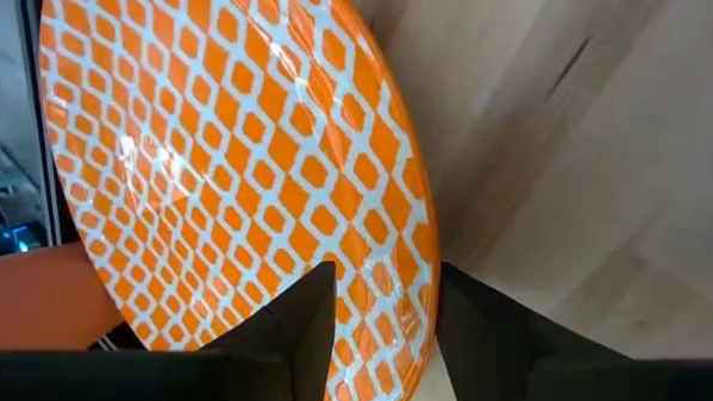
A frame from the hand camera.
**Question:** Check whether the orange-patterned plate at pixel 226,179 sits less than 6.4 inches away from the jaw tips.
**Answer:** yes

